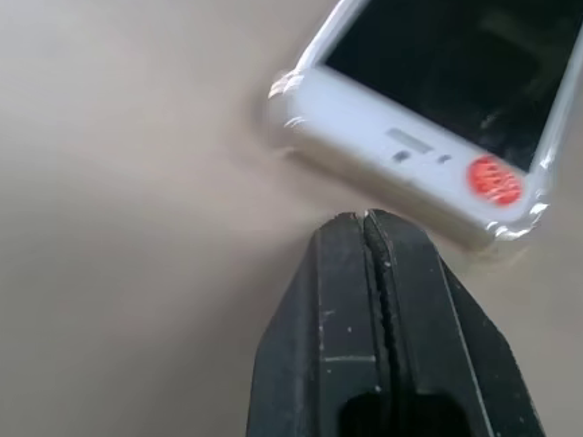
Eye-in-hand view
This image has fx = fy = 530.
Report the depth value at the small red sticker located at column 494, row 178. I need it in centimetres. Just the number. 10.8
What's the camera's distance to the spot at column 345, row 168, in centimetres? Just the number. 10.9
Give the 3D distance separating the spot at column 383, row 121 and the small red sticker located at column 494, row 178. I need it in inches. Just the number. 1.0
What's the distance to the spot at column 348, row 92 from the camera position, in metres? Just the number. 0.112
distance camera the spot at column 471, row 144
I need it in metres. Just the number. 0.111
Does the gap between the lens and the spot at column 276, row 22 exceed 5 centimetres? yes
